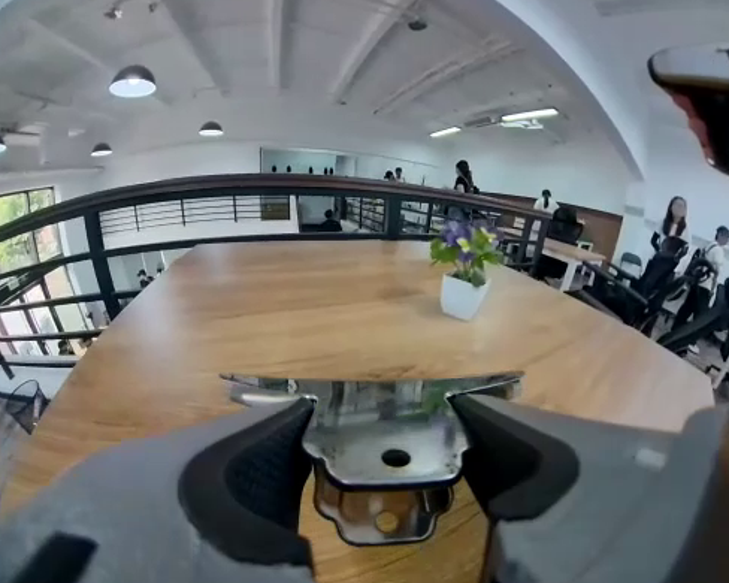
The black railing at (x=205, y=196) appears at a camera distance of 0.71m.
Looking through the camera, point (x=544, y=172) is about 3.95m away.
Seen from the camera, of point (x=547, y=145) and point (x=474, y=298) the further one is point (x=547, y=145).
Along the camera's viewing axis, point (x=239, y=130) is 4.81m out.
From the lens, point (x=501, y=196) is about 5.00m away.
